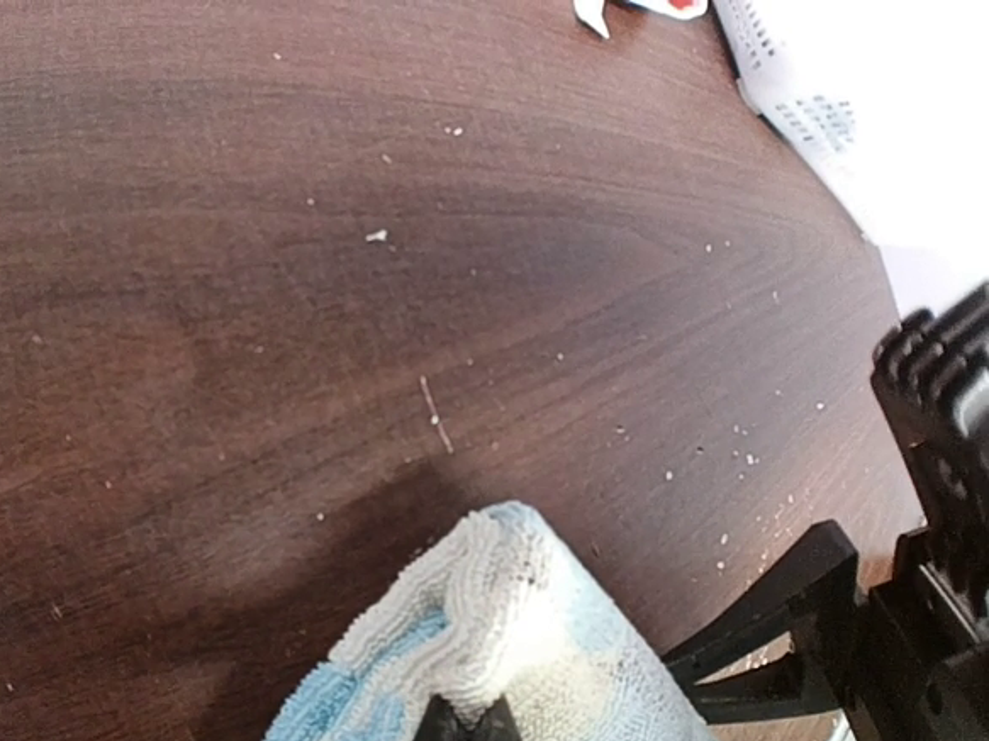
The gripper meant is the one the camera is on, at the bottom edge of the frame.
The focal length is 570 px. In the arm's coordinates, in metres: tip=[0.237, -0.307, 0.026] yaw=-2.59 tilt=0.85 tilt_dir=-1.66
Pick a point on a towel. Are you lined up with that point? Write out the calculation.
Towel: pixel (497, 614)
Spot straight below the gripper: (402, 691)
Error right in the image ≈ 0.000 m
Error up in the image ≈ 0.020 m
Image right, in the arm's axes = (cos(yaw), sin(yaw)) = (cos(-2.59), sin(-2.59)) = (-0.852, -0.524)
Image up, in the arm's axes = (-sin(yaw), cos(yaw)) = (0.524, -0.852)
Move = error right × image right + error up × image up = 0.000 × (-0.852, -0.524) + 0.020 × (0.524, -0.852) = (0.010, -0.017) m
Goal = tip + move = (0.237, -0.307) + (0.010, -0.017) = (0.247, -0.324) m
Length of the move = √(0.010² + (-0.017)²) = 0.01972 m
Lined up (within 0.02 m)? 0.01972 < 0.02, so yes
